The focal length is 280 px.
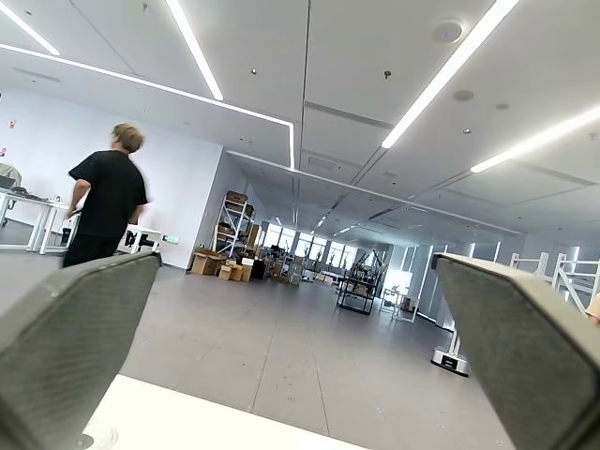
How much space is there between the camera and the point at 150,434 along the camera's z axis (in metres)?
0.349

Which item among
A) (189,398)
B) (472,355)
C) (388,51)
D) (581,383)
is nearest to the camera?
(581,383)

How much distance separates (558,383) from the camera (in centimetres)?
4.8

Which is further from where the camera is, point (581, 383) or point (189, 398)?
point (189, 398)

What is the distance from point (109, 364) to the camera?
0.068 metres

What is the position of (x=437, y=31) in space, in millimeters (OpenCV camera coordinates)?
(820, -1245, 1685)

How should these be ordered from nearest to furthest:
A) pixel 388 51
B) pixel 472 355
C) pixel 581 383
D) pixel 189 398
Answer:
1. pixel 581 383
2. pixel 472 355
3. pixel 189 398
4. pixel 388 51

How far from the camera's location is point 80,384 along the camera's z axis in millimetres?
57

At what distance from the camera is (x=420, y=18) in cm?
163.7

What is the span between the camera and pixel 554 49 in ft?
5.209

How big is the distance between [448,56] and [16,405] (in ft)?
7.817

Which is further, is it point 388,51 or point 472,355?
point 388,51

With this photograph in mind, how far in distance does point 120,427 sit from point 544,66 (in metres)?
2.543

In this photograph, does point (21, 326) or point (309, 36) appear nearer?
point (21, 326)

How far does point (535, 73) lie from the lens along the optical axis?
1780 mm

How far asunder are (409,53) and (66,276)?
92.80 inches

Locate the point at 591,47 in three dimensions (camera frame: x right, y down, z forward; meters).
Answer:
(1.608, -1.068, 1.501)

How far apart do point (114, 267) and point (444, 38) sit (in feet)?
7.411

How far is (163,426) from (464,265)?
432 mm

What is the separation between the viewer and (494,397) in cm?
6.4

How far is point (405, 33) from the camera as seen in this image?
1758mm

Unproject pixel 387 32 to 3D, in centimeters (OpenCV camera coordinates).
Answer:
(55.4, -130.7, 178.2)

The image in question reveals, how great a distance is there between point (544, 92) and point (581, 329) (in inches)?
103.81
